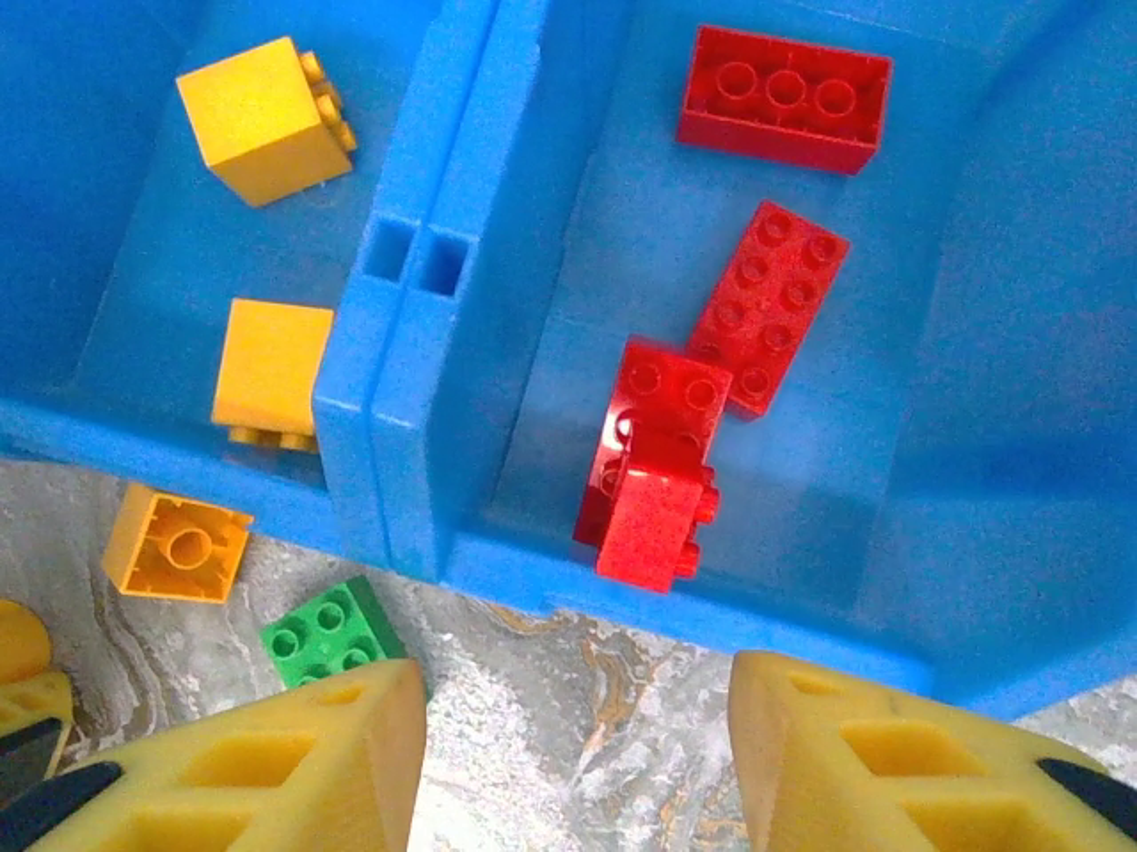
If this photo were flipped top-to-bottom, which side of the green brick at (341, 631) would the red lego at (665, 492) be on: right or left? right
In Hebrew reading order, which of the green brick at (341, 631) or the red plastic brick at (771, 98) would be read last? the green brick
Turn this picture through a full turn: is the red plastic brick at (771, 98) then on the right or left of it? right
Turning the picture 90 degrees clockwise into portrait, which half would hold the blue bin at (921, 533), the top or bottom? bottom
